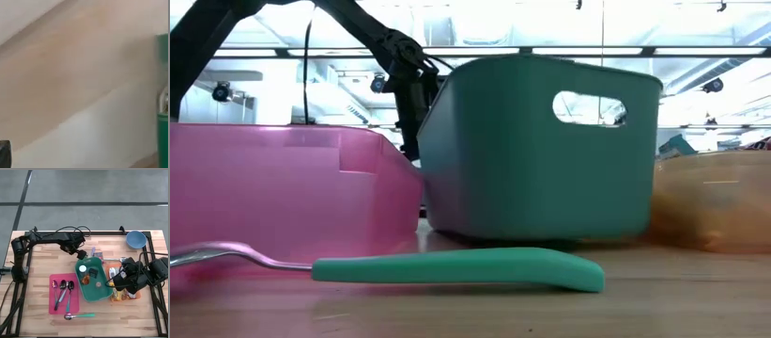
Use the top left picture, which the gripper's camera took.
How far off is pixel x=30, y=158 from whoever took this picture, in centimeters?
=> 13.0 centimeters
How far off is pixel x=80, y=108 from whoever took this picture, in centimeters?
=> 13.0 centimeters
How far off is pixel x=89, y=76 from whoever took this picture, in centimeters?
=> 12.9 centimeters
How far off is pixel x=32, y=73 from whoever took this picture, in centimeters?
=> 12.4 centimeters
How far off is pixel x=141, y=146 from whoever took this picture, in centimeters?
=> 13.9 centimeters
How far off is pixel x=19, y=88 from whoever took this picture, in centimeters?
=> 12.4 centimeters
